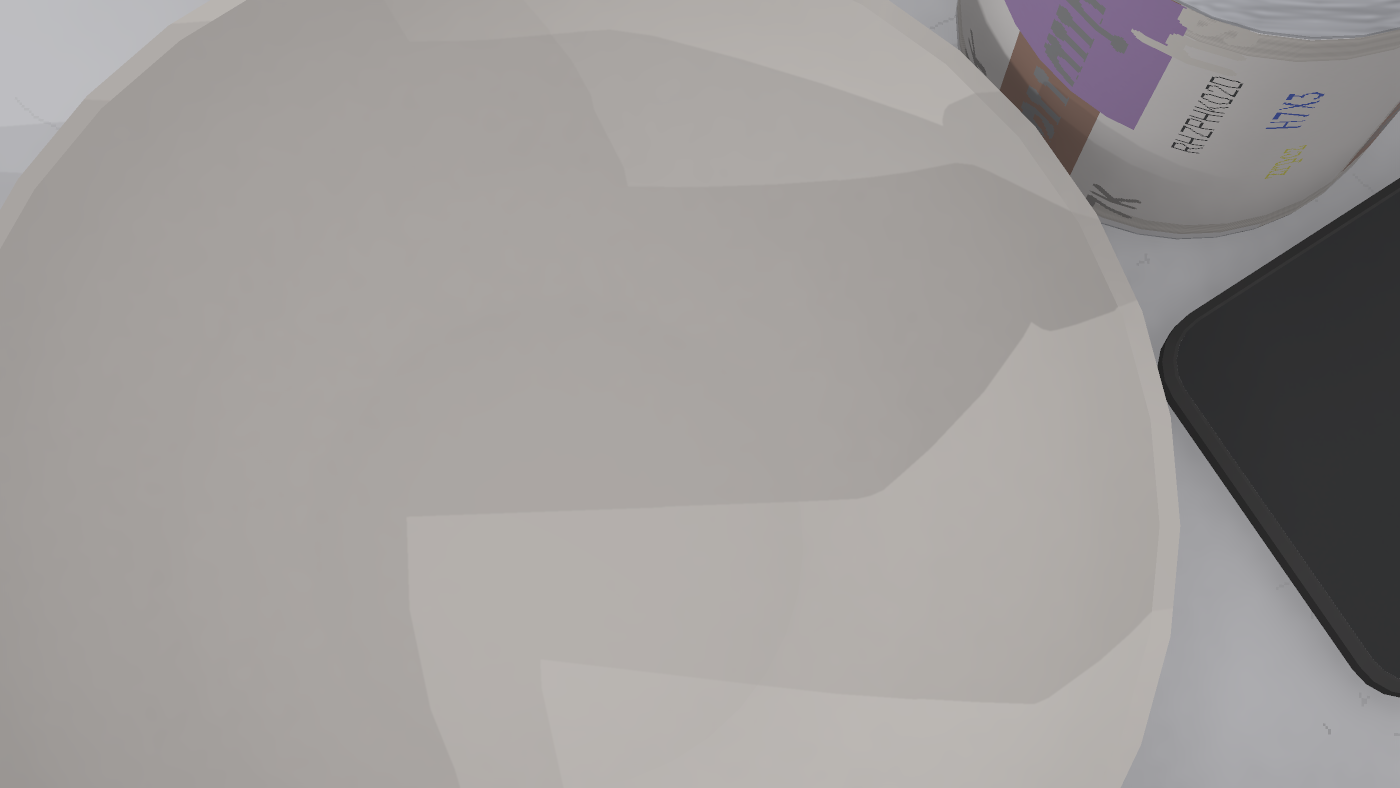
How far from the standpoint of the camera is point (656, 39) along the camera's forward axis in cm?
42.3

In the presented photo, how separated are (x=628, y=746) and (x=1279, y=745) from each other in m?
0.103

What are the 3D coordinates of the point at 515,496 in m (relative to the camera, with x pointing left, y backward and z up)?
(0.030, -0.431, -0.016)

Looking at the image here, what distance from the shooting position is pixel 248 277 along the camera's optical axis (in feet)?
1.406

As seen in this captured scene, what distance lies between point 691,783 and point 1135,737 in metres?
0.075

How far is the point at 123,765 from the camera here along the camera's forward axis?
15.98 inches

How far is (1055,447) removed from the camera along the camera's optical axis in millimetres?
410

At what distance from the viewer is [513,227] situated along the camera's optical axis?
0.438 meters

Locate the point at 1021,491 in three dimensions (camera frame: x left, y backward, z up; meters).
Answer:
(-0.050, -0.414, -0.015)

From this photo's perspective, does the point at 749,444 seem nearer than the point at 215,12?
No

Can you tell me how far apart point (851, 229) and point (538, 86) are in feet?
0.180

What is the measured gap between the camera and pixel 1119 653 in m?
0.391

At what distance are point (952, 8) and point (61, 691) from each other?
183mm

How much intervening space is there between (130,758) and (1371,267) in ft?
0.691

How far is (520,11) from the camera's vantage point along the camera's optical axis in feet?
1.380

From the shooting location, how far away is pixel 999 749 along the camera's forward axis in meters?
0.403

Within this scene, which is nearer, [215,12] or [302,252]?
[215,12]

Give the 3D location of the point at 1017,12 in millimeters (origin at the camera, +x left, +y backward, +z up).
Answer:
(-46, -390, 55)

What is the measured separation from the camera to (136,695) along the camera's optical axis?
413 mm

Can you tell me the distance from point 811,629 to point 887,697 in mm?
17
